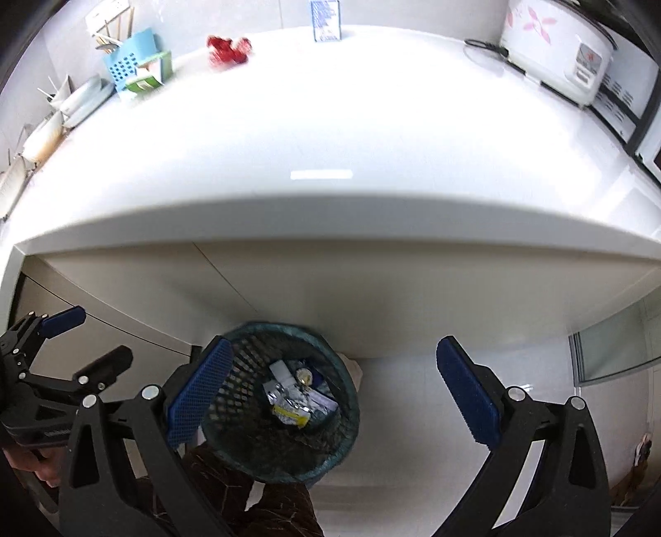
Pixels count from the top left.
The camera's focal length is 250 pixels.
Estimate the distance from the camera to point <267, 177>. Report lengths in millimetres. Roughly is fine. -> About 121 mm.
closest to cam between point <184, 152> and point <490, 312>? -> That would be point <184, 152>.
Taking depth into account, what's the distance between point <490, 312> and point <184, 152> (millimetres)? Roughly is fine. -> Approximately 413 mm.
